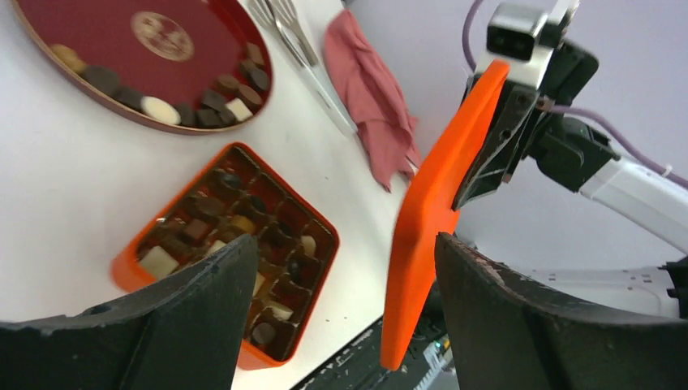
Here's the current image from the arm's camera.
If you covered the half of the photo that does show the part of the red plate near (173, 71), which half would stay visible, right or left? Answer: right
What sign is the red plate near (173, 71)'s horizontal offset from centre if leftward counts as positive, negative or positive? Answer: positive
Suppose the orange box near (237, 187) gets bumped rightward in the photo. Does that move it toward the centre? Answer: yes
